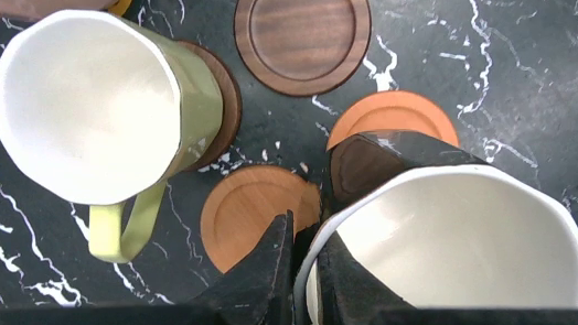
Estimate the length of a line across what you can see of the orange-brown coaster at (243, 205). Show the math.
Actual size ≈ 8.4 cm
Opposite edges: (202, 237), (305, 181)
Size in pixels = √((305 - 202)² + (237 - 181)²) = 117 px
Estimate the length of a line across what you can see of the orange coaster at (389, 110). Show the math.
Actual size ≈ 7.3 cm
Opposite edges: (338, 120), (448, 117)
Size in pixels = √((448 - 338)² + (120 - 117)²) = 110 px
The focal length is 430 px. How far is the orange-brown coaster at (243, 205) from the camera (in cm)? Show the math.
Depth = focal length × actual size / size in pixels = 430 × 8.4 / 117 = 30.9 cm
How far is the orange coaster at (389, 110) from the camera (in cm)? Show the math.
Depth = focal length × actual size / size in pixels = 430 × 7.3 / 110 = 28.5 cm
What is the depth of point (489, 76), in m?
0.286
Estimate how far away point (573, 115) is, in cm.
28.7
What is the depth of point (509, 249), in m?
0.140
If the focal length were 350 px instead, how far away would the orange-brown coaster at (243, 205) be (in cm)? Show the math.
Depth = focal length × actual size / size in pixels = 350 × 8.4 / 117 = 25.1 cm
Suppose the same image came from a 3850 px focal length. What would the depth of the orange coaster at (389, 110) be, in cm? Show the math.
Depth = focal length × actual size / size in pixels = 3850 × 7.3 / 110 = 255.5 cm
